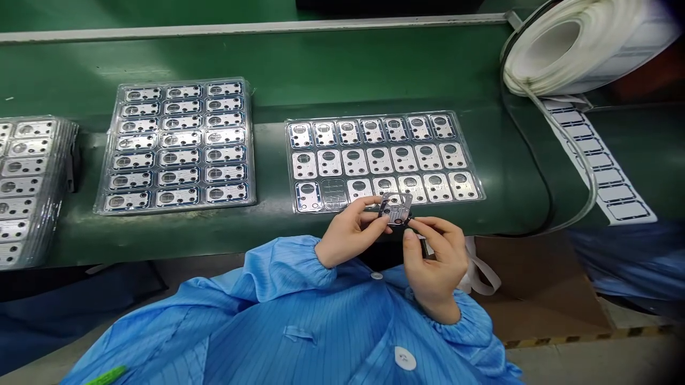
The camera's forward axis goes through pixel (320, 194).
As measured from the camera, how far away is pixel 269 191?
0.293 m

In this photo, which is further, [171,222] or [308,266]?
[171,222]

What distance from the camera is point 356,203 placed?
229mm

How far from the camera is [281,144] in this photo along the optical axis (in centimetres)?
30.2

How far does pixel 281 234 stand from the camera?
27.0 centimetres

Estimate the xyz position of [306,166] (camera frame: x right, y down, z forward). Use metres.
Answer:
(-0.024, -0.064, 0.296)

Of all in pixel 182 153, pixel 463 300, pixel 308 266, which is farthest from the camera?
pixel 182 153

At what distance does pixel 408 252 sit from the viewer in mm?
206

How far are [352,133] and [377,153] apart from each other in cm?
6.8

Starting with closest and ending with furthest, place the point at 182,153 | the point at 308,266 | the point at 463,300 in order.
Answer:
the point at 308,266 → the point at 463,300 → the point at 182,153

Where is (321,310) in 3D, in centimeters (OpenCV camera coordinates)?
(0.1, 17.2, 19.0)

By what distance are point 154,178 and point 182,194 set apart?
0.061 m

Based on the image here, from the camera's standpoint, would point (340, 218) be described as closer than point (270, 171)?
Yes

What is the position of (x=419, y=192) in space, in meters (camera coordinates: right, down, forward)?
(0.167, -0.004, 0.289)

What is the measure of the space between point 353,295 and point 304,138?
0.333 metres

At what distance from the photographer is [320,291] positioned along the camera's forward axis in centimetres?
22.5

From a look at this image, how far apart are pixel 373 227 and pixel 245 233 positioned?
195 mm

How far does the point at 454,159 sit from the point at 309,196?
27.4 centimetres

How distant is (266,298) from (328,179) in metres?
0.230

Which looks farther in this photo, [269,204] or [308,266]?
[269,204]

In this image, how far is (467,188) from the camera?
0.959 feet

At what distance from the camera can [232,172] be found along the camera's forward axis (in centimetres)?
27.9

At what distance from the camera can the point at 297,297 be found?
0.205 m
